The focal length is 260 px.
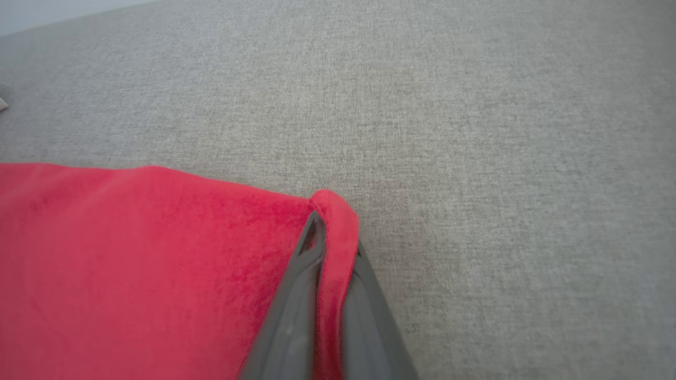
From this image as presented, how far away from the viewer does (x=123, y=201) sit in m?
0.103

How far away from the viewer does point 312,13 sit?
158 mm

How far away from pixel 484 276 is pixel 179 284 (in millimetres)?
105

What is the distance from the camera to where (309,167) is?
109 millimetres

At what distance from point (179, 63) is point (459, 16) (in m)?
0.163

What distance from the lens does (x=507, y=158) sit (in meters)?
0.105

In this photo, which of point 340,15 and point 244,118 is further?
point 340,15

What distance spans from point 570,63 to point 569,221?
89mm

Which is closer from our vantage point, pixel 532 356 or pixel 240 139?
pixel 532 356

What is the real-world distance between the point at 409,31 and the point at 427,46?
0.016 meters

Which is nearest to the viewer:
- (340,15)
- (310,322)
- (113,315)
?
(310,322)

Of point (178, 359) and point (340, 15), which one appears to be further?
point (340, 15)

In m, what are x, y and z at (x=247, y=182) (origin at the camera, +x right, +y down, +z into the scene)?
(-0.037, -0.003, 0.108)

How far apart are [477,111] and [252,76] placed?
0.112 m

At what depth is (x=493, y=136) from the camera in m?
0.110

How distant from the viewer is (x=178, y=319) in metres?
0.085

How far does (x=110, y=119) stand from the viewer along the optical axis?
13.0 cm

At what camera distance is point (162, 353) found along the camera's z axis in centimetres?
8.1

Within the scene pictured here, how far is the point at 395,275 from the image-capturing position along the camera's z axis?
0.090m

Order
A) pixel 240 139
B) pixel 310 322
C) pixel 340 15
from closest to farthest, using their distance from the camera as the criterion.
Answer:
1. pixel 310 322
2. pixel 240 139
3. pixel 340 15

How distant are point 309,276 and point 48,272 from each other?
0.108 m

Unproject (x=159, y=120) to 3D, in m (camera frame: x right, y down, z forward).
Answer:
(-0.088, -0.035, 0.126)

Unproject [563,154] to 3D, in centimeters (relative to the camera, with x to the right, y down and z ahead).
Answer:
(9.3, -1.5, 10.4)
